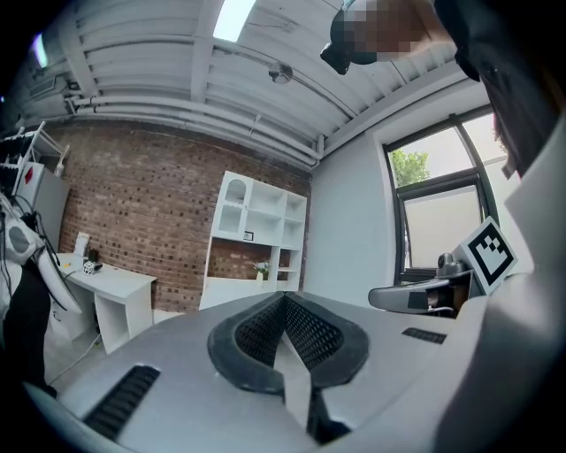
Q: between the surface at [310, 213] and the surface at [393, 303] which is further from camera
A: the surface at [310, 213]
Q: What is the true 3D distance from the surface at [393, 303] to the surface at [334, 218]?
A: 1.62 metres
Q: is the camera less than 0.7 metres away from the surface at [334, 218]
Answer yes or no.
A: no
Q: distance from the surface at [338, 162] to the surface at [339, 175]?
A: 0.23 metres
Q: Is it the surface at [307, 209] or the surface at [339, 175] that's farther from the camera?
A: the surface at [307, 209]
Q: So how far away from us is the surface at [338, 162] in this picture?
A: 1.72 metres
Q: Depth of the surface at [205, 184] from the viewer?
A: 1.38 metres
